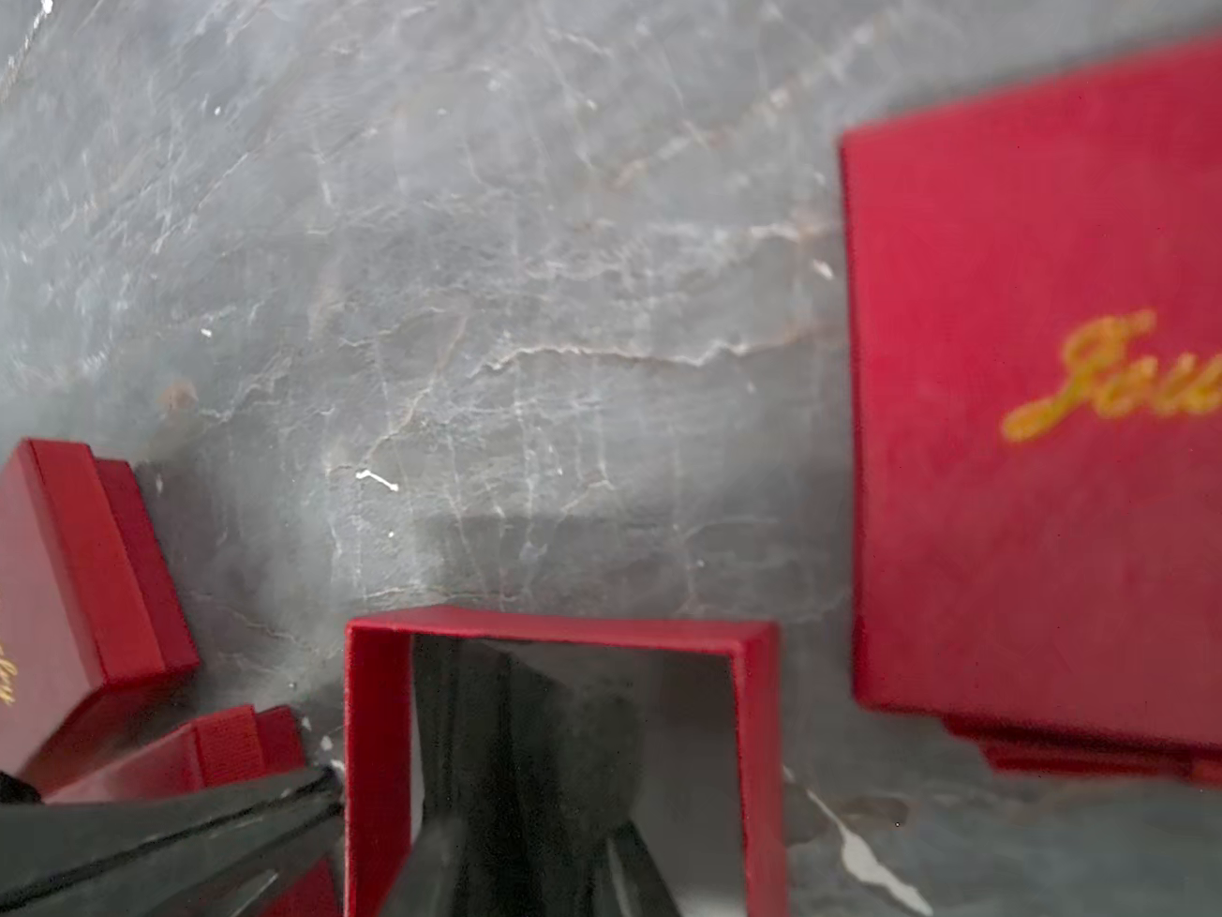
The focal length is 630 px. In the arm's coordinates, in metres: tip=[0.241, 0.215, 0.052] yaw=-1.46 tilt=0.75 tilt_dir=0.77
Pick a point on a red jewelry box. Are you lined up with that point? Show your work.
Red jewelry box: at (1146, 245)
Spot straight below the gripper: (537, 835)
Gap right in the image: about 0.079 m
Gap up in the image: about 0.078 m
Image right, in the arm's axes = (cos(yaw), sin(yaw)) = (cos(-1.46), sin(-1.46)) = (0.111, -0.994)
Image up, in the arm's axes = (-sin(yaw), cos(yaw)) = (0.994, 0.111)
Move = gap right * image right + gap up * image up = 0.079 * (0.111, -0.994) + 0.078 * (0.994, 0.111) = (0.086, -0.070) m
Goal = tip + move = (0.241, 0.215) + (0.086, -0.070) = (0.327, 0.145) m
Distance to move = sqrt(0.086^2 + (-0.070)^2) = 0.111 m
Lined up (within 0.02 m)? 0.111 >= 0.02, so no
